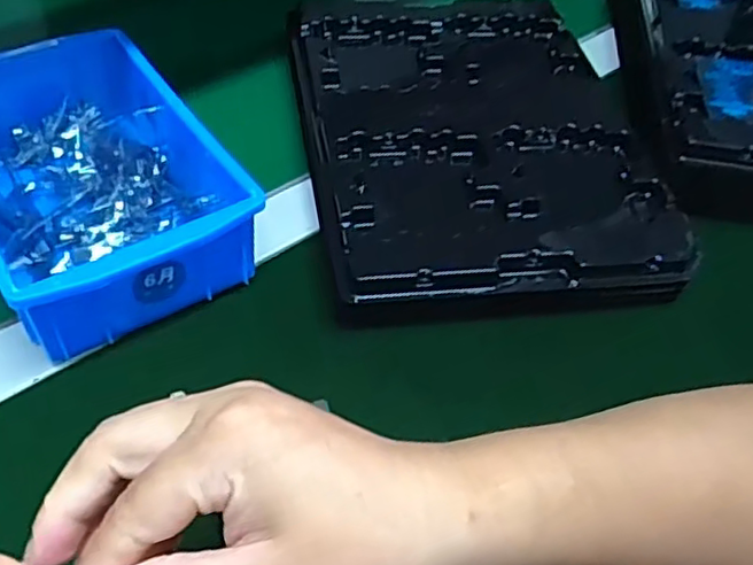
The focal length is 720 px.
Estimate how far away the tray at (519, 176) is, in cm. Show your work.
Endpoints: (317, 214), (685, 214)
True span ≈ 25.0 cm
Span in pixels = 685 − 317 = 368 px
Depth = focal length × true span ÷ span in pixels = 720 × 25.0 ÷ 368 = 48.9 cm
